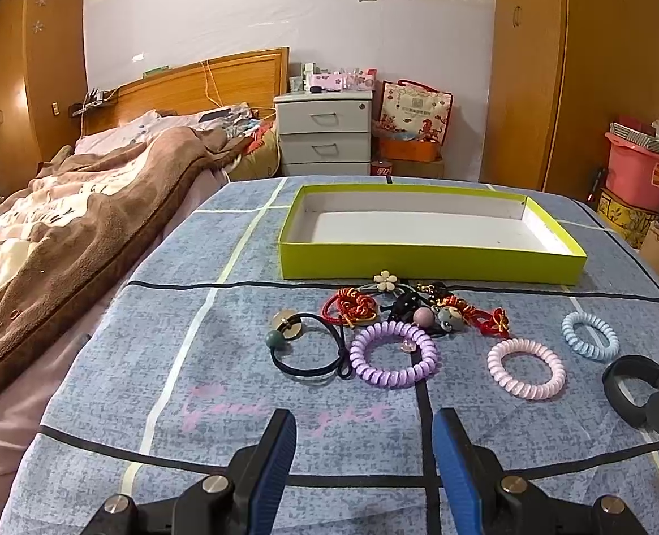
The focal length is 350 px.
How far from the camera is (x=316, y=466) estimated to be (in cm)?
14.7

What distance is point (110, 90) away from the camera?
5.694 feet

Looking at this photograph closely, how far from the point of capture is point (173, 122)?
5.013 feet

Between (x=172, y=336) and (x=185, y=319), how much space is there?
1.8cm

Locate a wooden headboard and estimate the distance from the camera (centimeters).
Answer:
(209, 83), 164.3 centimeters

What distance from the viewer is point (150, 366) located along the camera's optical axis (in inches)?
8.29

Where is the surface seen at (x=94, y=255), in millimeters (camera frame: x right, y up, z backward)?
(-412, 39, -511)

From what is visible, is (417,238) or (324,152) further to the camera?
(324,152)

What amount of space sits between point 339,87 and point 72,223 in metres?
1.301

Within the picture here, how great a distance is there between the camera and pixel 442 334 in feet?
0.741

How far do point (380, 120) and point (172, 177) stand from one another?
3.839 feet

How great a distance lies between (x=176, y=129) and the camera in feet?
3.386

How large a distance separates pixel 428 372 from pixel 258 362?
10.7cm

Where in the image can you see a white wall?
(232,13)

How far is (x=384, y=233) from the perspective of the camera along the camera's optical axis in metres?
0.354

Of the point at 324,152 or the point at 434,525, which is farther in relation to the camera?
the point at 324,152

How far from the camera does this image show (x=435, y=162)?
1.635m

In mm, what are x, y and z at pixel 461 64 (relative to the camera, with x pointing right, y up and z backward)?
(649, 1112, -1528)

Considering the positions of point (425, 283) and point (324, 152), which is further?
point (324, 152)

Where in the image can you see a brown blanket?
(57, 220)
